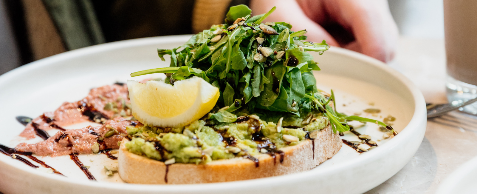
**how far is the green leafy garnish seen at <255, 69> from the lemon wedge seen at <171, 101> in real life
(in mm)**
approximately 49 millimeters

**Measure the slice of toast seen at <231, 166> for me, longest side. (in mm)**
approximately 110 millimeters

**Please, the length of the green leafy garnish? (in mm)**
approximately 137 millimeters

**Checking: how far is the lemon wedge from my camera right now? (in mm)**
approximately 211 millimeters

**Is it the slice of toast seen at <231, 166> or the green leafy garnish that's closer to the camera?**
the slice of toast

